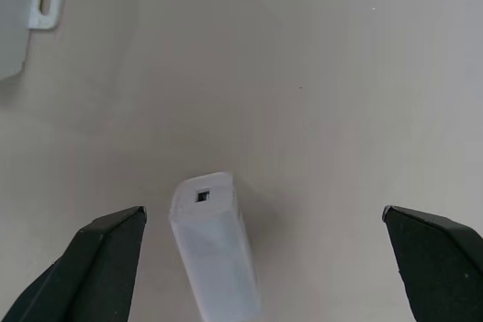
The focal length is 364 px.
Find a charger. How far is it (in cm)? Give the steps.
Position in the image: (211, 248)
Edges: (183, 260), (248, 244)
Apparent size = √((248 − 183)² + (260 − 244)²) = 67 px
True size ≈ 2.3 cm
Depth = focal length × true size ÷ apparent size = 364 × 2.3 ÷ 67 = 12.5 cm
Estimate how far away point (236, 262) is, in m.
0.125
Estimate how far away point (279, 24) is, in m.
0.123
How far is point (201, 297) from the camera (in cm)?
13.0
